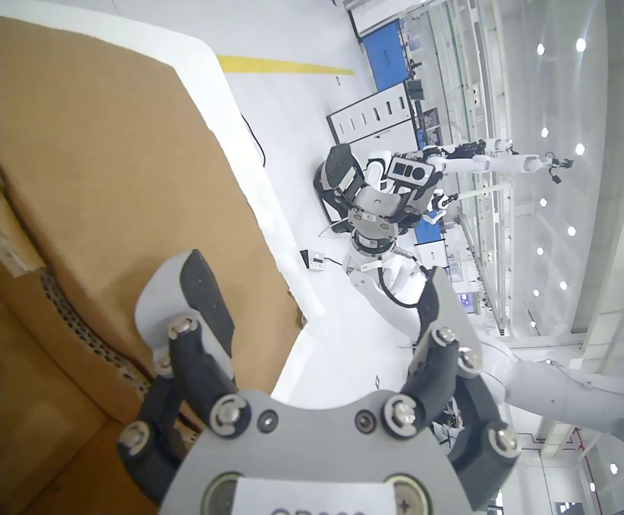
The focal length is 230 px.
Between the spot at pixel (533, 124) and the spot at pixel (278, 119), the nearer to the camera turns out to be the spot at pixel (278, 119).
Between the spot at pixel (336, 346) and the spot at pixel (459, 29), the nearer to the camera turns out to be the spot at pixel (336, 346).
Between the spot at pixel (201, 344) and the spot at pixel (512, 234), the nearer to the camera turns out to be the spot at pixel (201, 344).
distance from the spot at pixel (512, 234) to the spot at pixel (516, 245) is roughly 1.3 feet
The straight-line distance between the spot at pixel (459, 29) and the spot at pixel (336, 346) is 28.0 feet.
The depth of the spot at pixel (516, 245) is 22.1 feet.
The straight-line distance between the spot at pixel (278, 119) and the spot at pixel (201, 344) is 6.2 feet.
